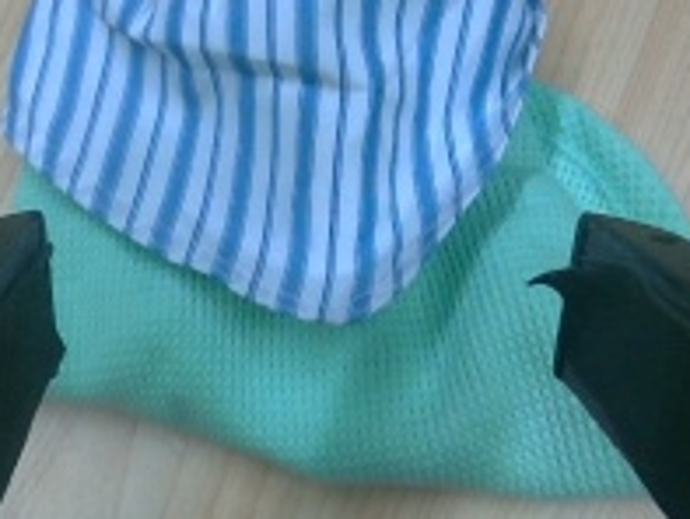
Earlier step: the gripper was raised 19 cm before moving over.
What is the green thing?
A piece of mesh-textured fabric
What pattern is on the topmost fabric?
It has blue and white stripes.
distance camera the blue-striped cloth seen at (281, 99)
Approximately 17.6 centimeters
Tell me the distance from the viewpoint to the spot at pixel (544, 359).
Approximately 17.2 centimeters
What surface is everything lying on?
A light wood-grain surface
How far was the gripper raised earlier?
The gripper was raised 19 cm.
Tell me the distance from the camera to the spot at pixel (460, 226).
Approximately 18.5 centimeters
